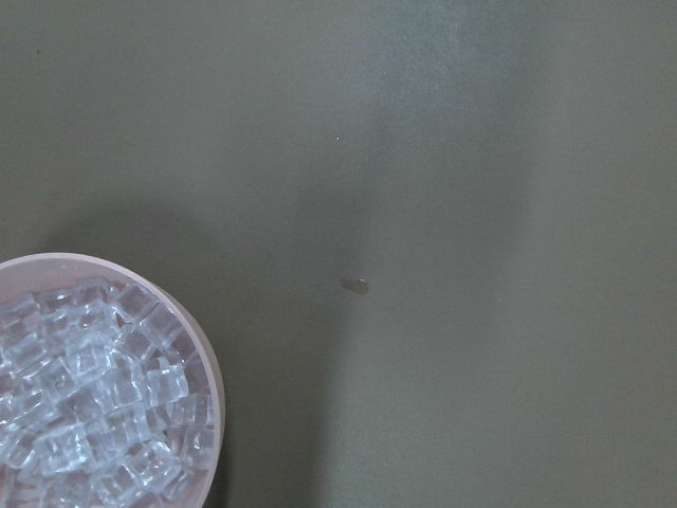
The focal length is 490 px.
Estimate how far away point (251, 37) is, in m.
0.397
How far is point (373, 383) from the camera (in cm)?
37.3
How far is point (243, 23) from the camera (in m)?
0.398
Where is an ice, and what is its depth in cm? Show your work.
Location: (134, 301)
Edge pixels: (122, 290), (146, 314)
Size in pixels = √((146 - 122)² + (314 - 290)²) = 34 px
True size ≈ 2.3 cm
Depth = focal length · true size / size in pixels = 490 · 2.3 / 34 = 33.1 cm
